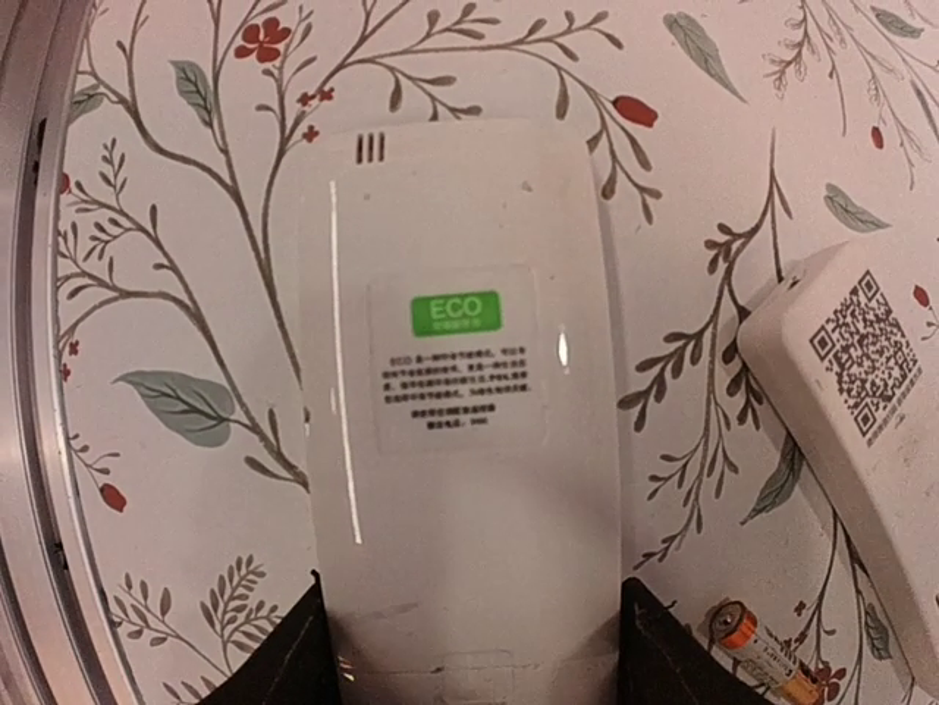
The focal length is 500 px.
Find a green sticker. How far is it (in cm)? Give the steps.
Position in the image: (445, 315)
Edges: (411, 317), (500, 310)
Span in pixels = √((500 − 411)² + (317 − 310)²) = 89 px
True span ≈ 1.5 cm
Distance = focal length × true span ÷ span in pixels = 500 × 1.5 ÷ 89 = 8.4 cm
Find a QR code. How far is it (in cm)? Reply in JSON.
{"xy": [861, 345], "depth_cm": 8.1}
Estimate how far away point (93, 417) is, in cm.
9.7
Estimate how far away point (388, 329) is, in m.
0.09
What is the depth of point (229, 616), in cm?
9.4
